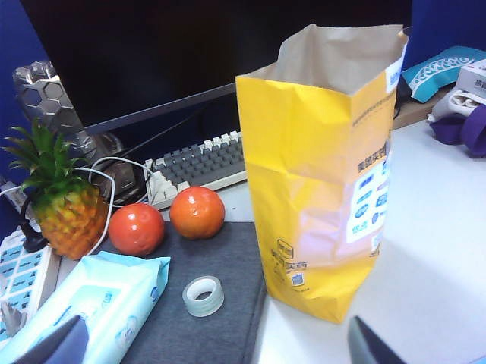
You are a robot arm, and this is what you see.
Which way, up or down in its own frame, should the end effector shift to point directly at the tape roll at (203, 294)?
The gripper should go down.
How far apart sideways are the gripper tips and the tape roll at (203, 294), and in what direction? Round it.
About 5 centimeters left.
